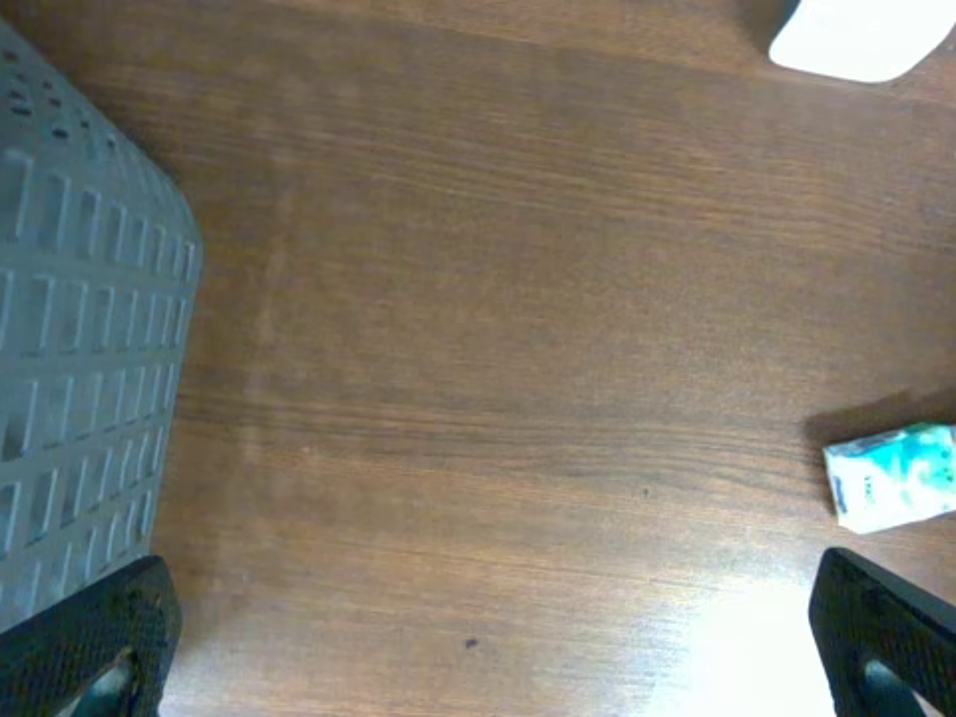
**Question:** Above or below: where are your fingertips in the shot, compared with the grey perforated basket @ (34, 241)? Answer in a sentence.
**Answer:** The fingertips appear below the grey perforated basket @ (34, 241) in the shot.

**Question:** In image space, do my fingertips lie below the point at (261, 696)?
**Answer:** No.

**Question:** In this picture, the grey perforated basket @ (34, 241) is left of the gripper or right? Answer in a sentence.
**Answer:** Compared with the jaws, the grey perforated basket @ (34, 241) is off to the left.

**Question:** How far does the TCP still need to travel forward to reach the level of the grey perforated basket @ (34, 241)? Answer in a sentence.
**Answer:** The axial distance from the jaws to the grey perforated basket @ (34, 241) is 13.9 cm.

